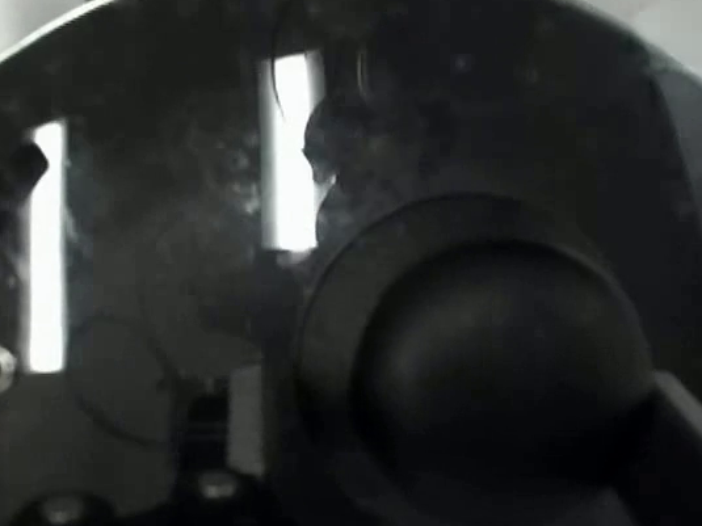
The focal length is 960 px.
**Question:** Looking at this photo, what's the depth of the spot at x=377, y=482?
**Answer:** The estimated depth of the spot at x=377, y=482 from the camera is 0.167 m.

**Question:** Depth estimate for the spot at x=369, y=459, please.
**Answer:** The spot at x=369, y=459 appears at a camera distance of 0.166 m.

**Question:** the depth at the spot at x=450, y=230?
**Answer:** The range from the camera to the spot at x=450, y=230 is 0.174 m.

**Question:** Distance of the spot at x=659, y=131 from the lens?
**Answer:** Looking through the camera, the spot at x=659, y=131 is about 0.207 m away.

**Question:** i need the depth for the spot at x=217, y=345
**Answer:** The spot at x=217, y=345 appears at a camera distance of 0.185 m.

